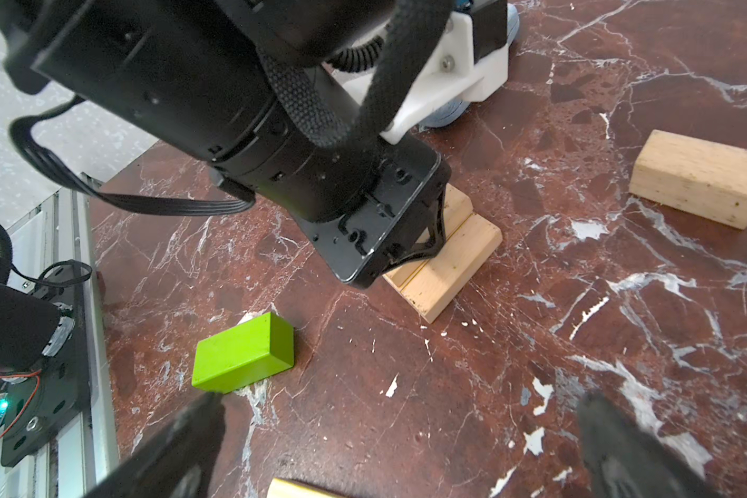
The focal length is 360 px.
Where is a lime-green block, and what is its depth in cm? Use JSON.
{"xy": [246, 353], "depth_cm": 23.7}
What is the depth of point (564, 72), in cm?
32.3
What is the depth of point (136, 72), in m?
0.093
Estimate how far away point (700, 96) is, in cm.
26.1
